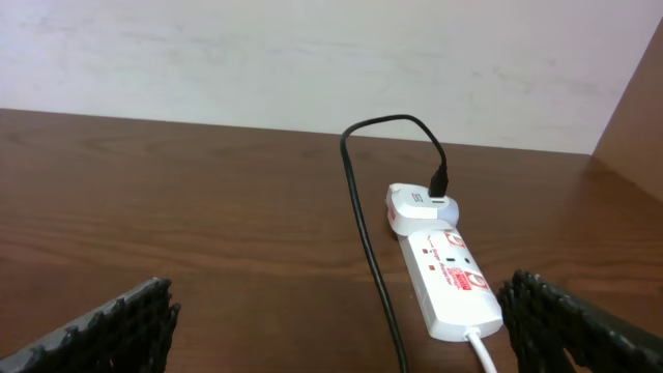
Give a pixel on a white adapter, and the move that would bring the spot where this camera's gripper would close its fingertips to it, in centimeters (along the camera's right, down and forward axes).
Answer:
[421, 202], offset (9.8, -1.6, 26.1)

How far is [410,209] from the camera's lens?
349mm

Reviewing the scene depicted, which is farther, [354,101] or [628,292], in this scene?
[354,101]

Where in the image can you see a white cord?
(479, 350)

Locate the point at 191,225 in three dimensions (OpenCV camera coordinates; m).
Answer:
(-0.148, 0.044, 0.362)

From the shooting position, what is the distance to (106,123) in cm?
56.2

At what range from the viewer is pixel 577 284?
0.339 meters

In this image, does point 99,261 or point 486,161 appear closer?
point 99,261

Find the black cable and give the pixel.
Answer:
[363, 228]

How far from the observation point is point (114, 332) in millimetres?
71

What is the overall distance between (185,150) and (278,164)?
0.468ft

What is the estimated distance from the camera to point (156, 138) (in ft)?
1.739

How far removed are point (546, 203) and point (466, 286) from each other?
10.58 inches

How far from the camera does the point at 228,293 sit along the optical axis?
0.290 metres

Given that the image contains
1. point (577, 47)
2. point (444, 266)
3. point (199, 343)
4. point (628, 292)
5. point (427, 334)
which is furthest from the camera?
point (577, 47)

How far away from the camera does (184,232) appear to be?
35.1 centimetres

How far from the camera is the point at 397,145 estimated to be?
58.2cm

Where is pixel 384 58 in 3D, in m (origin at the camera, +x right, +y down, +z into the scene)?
(0.091, -0.204, 0.542)

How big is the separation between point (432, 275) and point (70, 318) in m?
0.294

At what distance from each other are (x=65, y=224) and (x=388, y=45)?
1.607 feet
